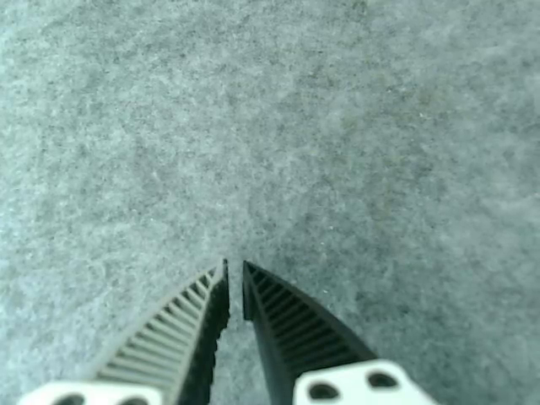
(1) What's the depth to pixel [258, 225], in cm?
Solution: 14.9
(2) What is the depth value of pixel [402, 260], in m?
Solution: 0.143
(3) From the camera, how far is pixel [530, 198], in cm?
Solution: 14.7
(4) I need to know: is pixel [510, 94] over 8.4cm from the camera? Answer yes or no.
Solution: Yes
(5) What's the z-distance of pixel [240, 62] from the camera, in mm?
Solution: 170
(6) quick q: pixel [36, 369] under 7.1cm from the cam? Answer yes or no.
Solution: No
